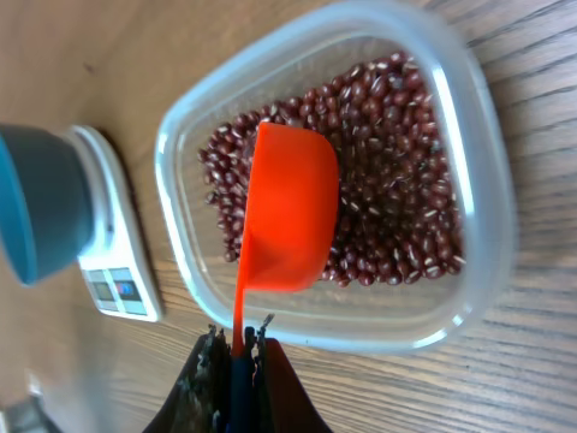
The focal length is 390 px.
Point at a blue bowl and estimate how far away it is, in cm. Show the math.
Position in the image: (36, 188)
Endpoints: (19, 126), (59, 268)
Apparent size = sqrt((59 - 19)^2 + (268 - 126)^2) = 148 px
True size: about 13.6 cm
Depth = focal length * true size / apparent size = 390 * 13.6 / 148 = 35.8 cm
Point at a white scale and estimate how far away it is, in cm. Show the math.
Position in the image: (112, 259)
Endpoints: (77, 126), (129, 318)
Apparent size = sqrt((129 - 77)^2 + (318 - 126)^2) = 199 px
True size: about 21.5 cm
Depth = focal length * true size / apparent size = 390 * 21.5 / 199 = 42.1 cm
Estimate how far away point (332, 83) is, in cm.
16.6
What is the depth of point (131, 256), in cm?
38.7
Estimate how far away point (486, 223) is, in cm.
10.1
